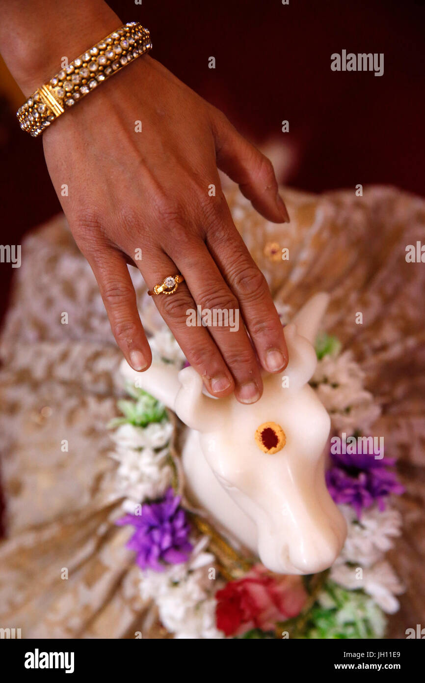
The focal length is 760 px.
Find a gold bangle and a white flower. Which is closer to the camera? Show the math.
Gold bangle: at (83, 75), depth ≈ 34.4 cm
White flower: at (185, 595), depth ≈ 41.6 cm
Comparison: 34.4 < 41.6
Closer: gold bangle
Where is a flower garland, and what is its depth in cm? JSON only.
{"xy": [232, 579], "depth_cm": 42.3}
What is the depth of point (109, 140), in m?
0.35
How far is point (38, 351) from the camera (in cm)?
53.9
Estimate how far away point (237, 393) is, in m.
0.35
